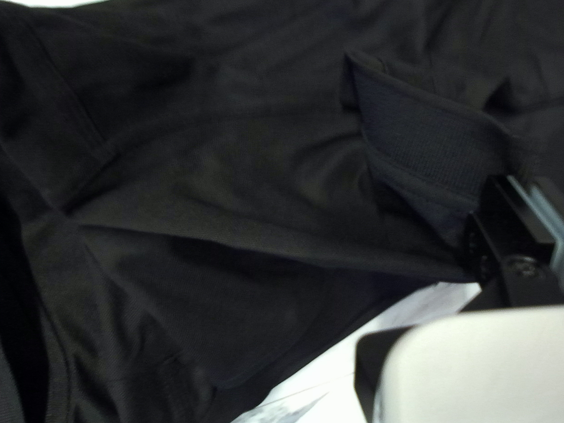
Q1. Quick one: depth of the point at [66, 72]? Answer in m.
A1. 0.204 m

Q2. 0.1 m: is the point at [92, 412] farther than that from the camera? Reply YES or NO.
A2. YES

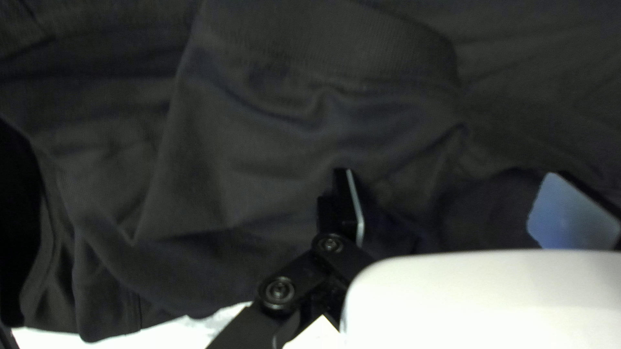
Q3. Quick one: depth of the point at [514, 256]? Answer in m.
A3. 0.076 m

Q4. 0.18 m: is the point at [346, 90] farther than that from the camera? Reply YES or NO.
A4. NO

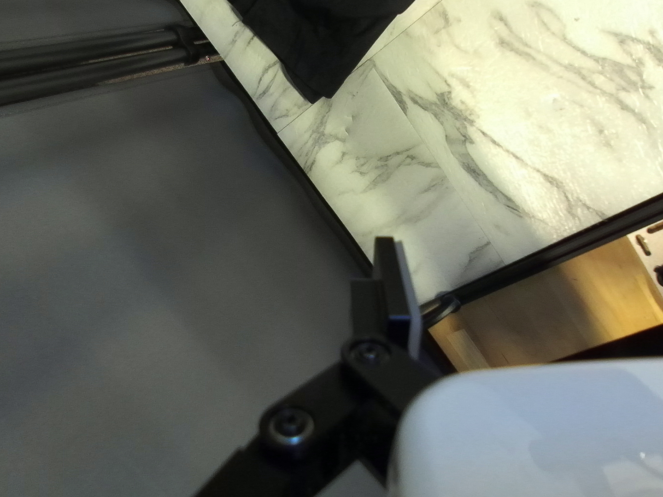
Q5. Quick one: depth of the t-shirt at [321, 38]? Answer in m.
A5. 0.600 m

Q6. 0.3 m: is the point at [356, 40] farther than that from the camera? Reply YES or NO.
A6. YES

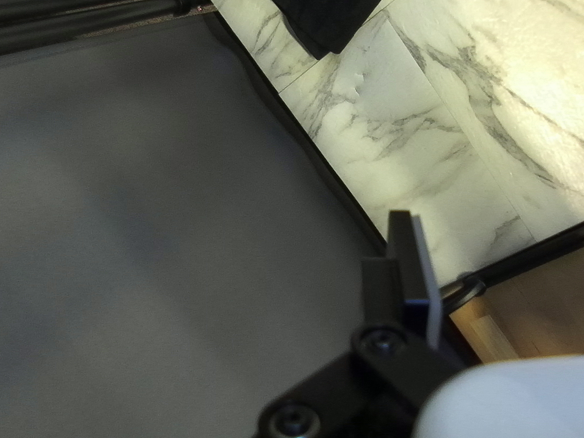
Q7. Quick one: depth of the point at [263, 328]? Answer in m.
A7. 0.510 m

Q8. 0.9 m: is the point at [181, 155] farther than that from the camera? Reply YES or NO.
A8. NO

